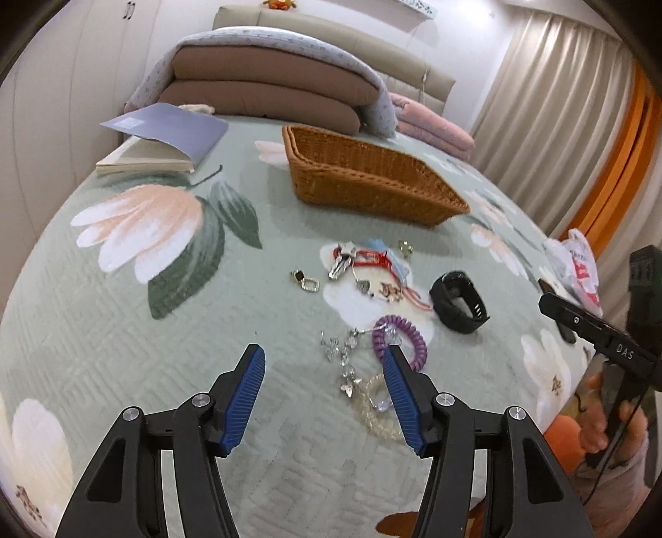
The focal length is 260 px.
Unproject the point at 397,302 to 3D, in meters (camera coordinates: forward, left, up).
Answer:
(0.242, -0.070, -0.019)

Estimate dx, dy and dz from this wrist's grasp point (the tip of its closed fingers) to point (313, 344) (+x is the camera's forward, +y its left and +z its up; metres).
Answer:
(0.054, 0.009, -0.010)

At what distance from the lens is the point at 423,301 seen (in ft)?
0.84

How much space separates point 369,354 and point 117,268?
227 mm

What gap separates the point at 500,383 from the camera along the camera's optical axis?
20.9 cm

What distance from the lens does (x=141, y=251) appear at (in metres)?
0.19

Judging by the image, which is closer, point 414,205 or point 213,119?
point 414,205

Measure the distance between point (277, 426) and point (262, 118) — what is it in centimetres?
75.0

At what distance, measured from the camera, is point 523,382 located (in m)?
0.22

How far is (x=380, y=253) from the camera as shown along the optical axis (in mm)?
274

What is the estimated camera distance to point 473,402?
185mm

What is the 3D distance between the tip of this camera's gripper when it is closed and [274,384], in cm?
5.1

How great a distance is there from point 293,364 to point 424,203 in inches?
10.75

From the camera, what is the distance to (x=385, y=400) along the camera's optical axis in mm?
167

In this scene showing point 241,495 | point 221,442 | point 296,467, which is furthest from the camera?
point 296,467

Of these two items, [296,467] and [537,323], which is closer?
[296,467]

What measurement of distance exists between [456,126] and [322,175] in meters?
1.61

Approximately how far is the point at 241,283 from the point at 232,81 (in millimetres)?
653

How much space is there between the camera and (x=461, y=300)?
0.923 feet

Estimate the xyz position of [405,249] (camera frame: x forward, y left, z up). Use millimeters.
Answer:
(305, -99, 42)

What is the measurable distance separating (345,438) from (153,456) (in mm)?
123

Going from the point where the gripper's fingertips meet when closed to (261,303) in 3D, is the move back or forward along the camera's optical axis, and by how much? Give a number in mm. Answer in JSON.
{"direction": "forward", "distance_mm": 65}

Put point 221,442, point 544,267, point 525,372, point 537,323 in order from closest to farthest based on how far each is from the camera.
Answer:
1. point 221,442
2. point 525,372
3. point 537,323
4. point 544,267

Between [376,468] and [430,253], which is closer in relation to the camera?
[376,468]

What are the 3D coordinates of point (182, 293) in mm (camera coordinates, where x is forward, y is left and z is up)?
(177, 112, -8)

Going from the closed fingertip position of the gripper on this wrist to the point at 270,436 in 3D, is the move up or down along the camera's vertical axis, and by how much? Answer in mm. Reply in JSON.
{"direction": "down", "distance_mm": 56}

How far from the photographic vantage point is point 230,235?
0.24 m
